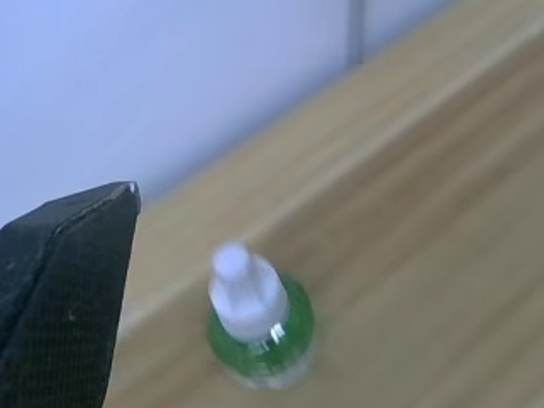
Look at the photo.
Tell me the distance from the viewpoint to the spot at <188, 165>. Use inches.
approx. 13.6 in
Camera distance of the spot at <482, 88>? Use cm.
approx. 35.7 cm
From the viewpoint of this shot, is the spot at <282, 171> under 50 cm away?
yes
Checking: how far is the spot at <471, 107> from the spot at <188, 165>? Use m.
approx. 0.154 m
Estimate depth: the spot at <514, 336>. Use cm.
approx. 28.1 cm
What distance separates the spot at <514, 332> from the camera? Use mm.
approx. 282 mm
